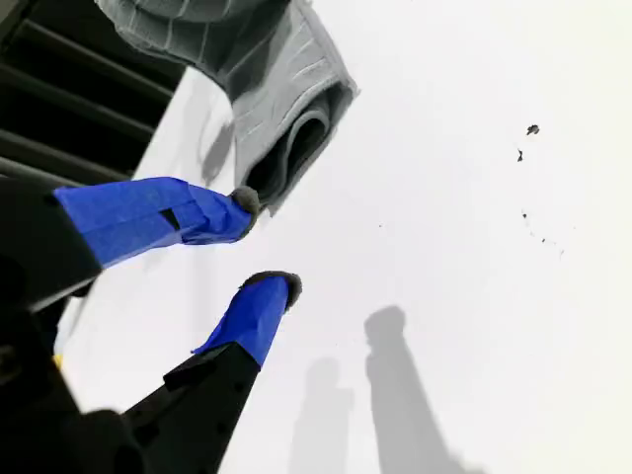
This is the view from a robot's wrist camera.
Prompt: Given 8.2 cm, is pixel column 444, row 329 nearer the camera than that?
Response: No

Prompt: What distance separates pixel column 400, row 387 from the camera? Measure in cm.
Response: 14.3 cm

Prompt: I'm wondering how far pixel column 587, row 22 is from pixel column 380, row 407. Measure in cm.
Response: 12.7 cm

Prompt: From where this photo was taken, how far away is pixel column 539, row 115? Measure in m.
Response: 0.126 m

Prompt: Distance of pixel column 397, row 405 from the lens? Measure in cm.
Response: 14.2 cm

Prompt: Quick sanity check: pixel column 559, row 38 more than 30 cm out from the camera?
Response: No

